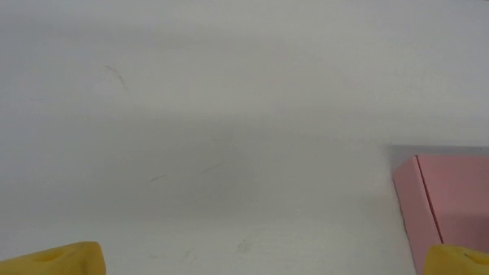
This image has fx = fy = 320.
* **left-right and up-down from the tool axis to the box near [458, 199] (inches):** right: 6, down: 3
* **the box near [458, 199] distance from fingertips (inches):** 9
